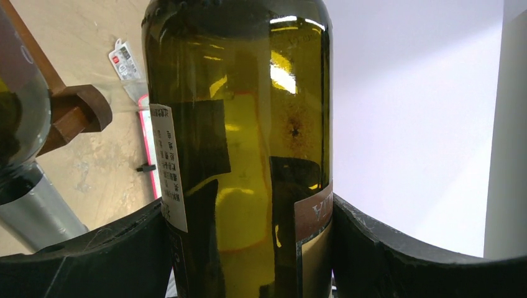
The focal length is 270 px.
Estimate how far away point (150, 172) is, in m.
0.654
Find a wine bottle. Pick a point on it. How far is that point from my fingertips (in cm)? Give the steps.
Where the fingertips would meet: pixel (253, 196), depth ≈ 14.8 cm
Wine bottle: pixel (238, 52), depth ≈ 7.7 cm
Forward = object depth - fingertip depth = 7.7 - 14.8 = -7.1 cm
Right of the fingertips ≈ -0.1 cm
Down from the fingertips ≈ -5.4 cm
Distance = √(forward² + right² + down²) = √((-7.1)² + (-0.1)² + (-5.4)²) = 8.9 cm
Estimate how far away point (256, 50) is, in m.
0.078
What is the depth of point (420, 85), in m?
0.756
